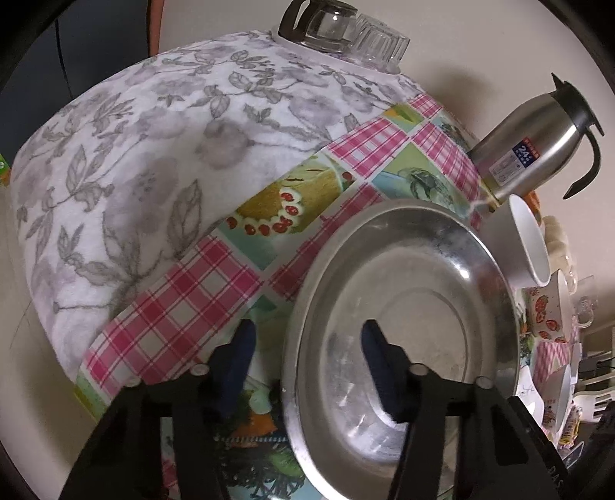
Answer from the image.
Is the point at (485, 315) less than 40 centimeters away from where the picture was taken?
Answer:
yes
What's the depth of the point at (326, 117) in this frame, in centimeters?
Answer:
Close to 21.1 centimeters.
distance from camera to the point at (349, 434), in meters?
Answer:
About 0.120 meters.
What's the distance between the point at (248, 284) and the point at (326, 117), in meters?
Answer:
Around 0.190 meters, point to point.
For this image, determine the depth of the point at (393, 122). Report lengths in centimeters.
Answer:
24.8 centimeters from the camera.
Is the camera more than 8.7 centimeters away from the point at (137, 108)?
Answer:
yes
